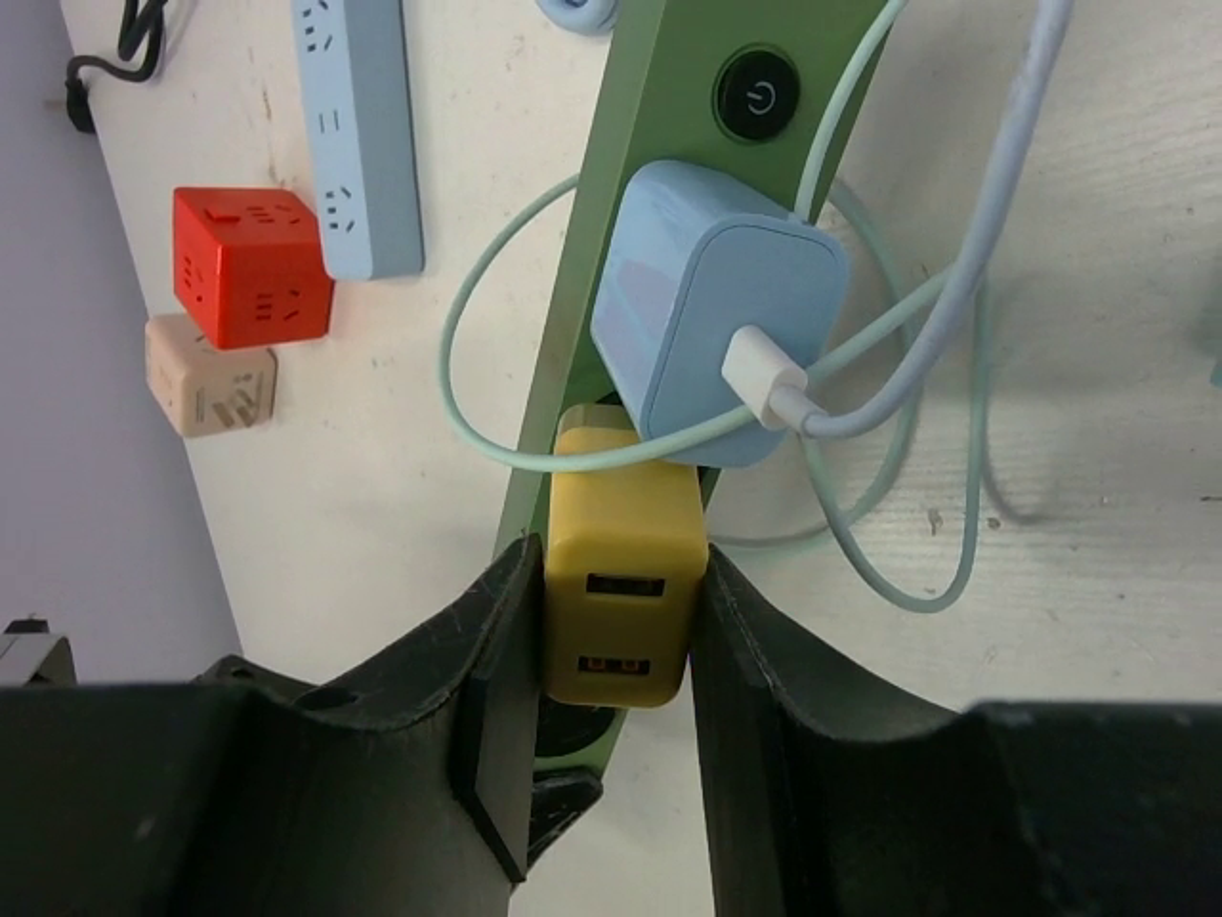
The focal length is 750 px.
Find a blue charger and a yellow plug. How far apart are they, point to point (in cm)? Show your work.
Blue charger: pixel (711, 258), depth ~ 10.9 cm
Yellow plug: pixel (625, 564), depth ~ 12.1 cm
Offset across the image ~ 4.7 cm
Depth offset = 12.1 - 10.9 = 1.2 cm
Total distance = sqrt(offset across the image**2 + depth offset**2) = sqrt(4.7**2 + 1.2**2) = 4.9 cm
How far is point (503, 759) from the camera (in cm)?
10.0
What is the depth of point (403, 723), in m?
0.060
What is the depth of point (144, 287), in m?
0.612
